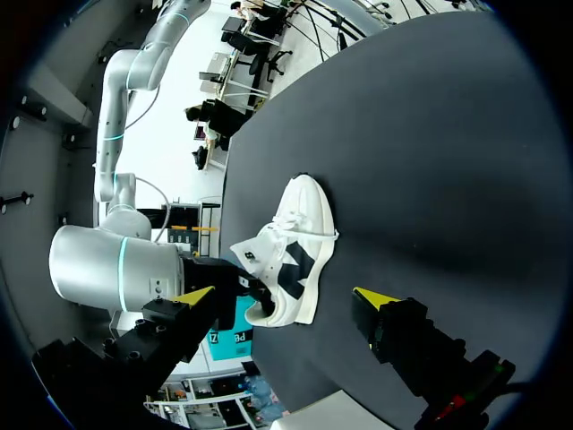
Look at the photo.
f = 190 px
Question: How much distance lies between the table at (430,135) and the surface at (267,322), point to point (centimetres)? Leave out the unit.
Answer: 37.9

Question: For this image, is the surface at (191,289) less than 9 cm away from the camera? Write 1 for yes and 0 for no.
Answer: 0

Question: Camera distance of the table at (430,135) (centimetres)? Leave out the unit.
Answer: 16.3

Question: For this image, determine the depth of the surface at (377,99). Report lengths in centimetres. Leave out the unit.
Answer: 22.7

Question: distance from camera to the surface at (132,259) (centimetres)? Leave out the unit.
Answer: 15.8

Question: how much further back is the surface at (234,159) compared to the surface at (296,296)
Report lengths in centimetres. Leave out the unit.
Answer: 62.6

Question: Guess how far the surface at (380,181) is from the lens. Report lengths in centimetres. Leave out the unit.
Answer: 23.4

